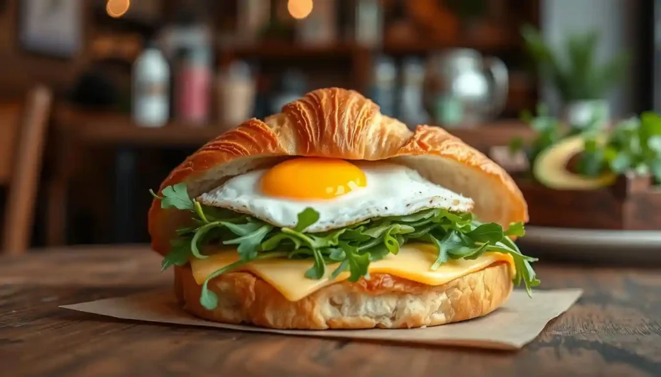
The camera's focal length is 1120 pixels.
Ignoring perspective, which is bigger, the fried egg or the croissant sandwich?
the croissant sandwich
